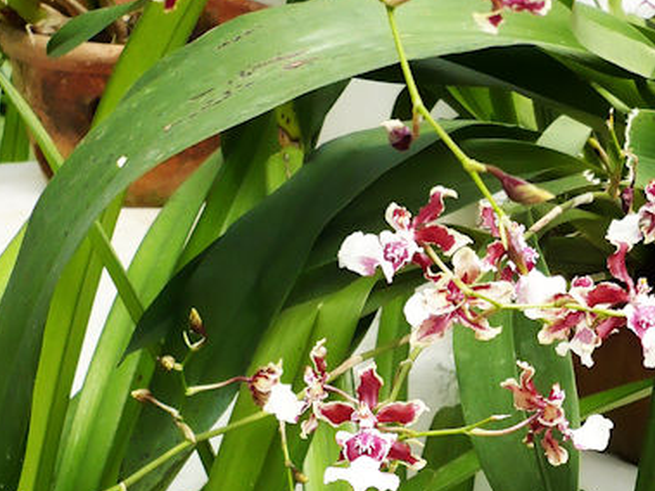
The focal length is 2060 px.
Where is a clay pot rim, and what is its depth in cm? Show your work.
Pixel: (104, 52)
Endpoints: (4, 52), (263, 4)
Span in the image = √((263 − 4)² + (52 − 4)²) = 263 px
Actual span ≈ 17.0 cm
Distance from the camera = focal length × actual span / span in the image = 2060 × 17.0 / 263 = 133.2 cm
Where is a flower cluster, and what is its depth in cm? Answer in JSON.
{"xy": [519, 286], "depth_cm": 61.9}
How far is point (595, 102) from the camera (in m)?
0.803
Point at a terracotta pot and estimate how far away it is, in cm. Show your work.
Pixel: (85, 89)
Endpoints: (2, 51), (216, 137)
Span in the image = √((216 − 2)² + (137 − 51)²) = 231 px
Actual span ≈ 15.1 cm
Distance from the camera = focal length × actual span / span in the image = 2060 × 15.1 / 231 = 134.7 cm
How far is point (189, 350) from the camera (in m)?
0.802
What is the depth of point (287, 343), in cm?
82.9
